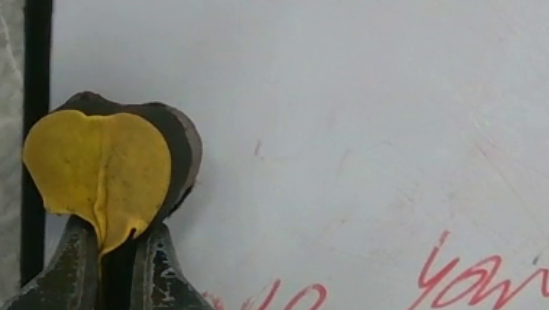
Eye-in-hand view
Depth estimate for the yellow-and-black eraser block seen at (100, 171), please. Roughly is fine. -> The camera is 0.12 m from the yellow-and-black eraser block seen at (100, 171).
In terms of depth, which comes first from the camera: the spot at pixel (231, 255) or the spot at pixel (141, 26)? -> It looks like the spot at pixel (141, 26) is nearer.
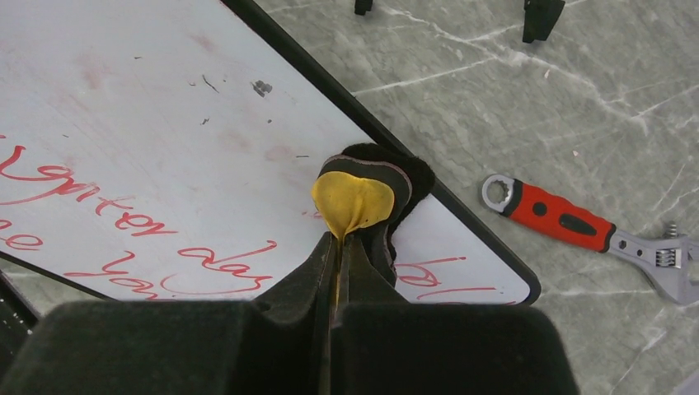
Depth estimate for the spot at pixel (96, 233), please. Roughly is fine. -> The camera is 0.19 m from the spot at pixel (96, 233).
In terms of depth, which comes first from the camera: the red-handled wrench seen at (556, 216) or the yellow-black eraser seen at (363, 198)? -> It looks like the yellow-black eraser is nearer.
